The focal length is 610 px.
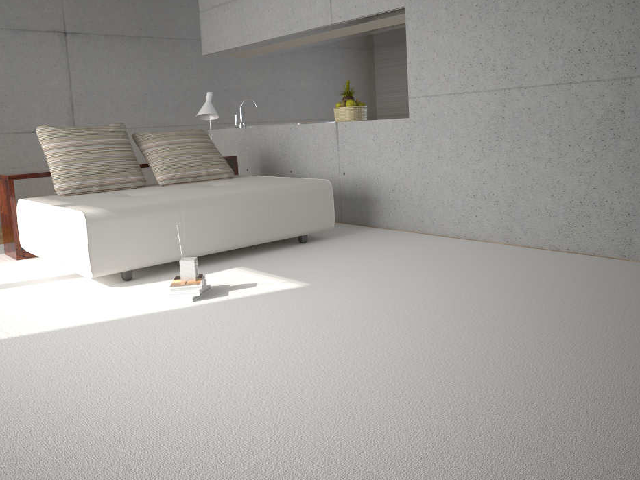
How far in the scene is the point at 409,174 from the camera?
5.34 metres

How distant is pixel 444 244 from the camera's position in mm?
4827

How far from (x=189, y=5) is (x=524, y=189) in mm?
5934

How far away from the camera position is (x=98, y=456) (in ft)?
6.41

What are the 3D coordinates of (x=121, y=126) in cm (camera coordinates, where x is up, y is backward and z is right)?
(106, -557, -185)

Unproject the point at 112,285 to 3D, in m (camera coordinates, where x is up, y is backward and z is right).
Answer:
(-0.30, -4.09, -1.39)

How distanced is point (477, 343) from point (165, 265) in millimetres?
2681

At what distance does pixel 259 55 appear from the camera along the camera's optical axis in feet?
25.8

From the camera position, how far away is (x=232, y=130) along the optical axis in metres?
7.38

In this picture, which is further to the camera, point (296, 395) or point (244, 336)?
point (244, 336)

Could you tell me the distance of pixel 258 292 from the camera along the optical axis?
3728mm

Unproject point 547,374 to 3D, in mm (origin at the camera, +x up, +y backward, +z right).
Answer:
(-509, -2369, 869)

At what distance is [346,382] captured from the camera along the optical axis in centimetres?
239

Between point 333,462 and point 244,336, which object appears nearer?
point 333,462

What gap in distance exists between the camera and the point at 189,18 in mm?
8419

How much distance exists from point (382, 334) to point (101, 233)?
2065mm

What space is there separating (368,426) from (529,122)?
3081 mm

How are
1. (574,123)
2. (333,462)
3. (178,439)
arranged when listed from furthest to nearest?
(574,123) → (178,439) → (333,462)

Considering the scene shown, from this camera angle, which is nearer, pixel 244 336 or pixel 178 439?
pixel 178 439

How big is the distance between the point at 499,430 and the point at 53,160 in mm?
4355

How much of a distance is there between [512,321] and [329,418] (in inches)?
49.7

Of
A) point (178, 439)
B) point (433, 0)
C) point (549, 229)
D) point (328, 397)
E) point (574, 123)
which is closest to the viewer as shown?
point (178, 439)

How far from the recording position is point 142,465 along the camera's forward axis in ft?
6.19
